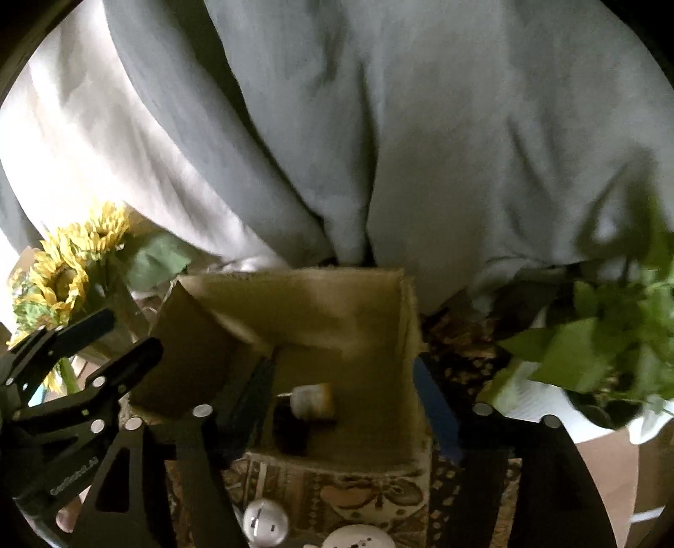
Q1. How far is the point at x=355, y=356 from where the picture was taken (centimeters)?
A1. 30.6 cm

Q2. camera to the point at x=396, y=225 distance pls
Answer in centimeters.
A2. 18.8 cm

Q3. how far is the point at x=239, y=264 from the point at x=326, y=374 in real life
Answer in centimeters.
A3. 20.6 cm

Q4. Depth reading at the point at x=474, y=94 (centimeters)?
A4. 8.9 cm

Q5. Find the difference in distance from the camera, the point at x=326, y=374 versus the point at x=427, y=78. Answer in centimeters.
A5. 21.4 cm

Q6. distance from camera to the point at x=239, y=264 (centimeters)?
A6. 36.8 cm

